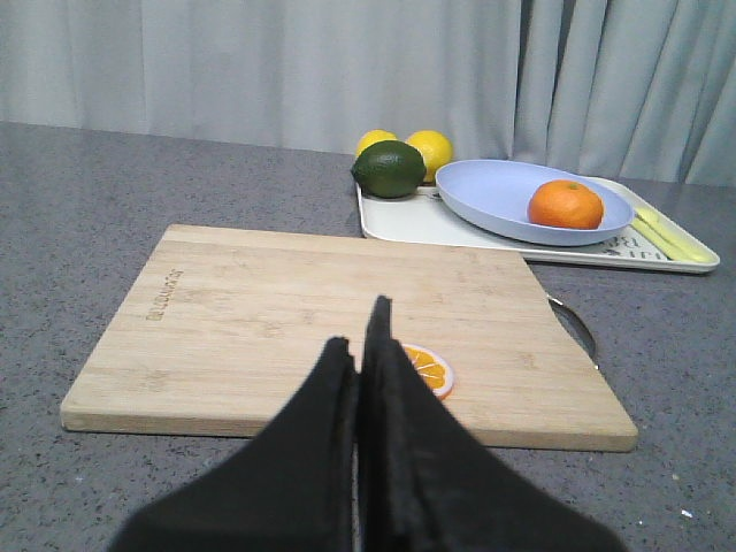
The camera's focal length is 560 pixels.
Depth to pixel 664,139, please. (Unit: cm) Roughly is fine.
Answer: 87cm
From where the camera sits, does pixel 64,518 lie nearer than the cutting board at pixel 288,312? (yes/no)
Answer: yes
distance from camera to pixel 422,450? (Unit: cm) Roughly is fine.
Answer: 8cm
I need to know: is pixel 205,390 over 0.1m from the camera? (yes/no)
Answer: yes
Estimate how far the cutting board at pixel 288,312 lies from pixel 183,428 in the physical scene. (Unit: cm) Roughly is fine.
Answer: 12cm
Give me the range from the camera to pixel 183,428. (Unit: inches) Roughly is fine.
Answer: 12in
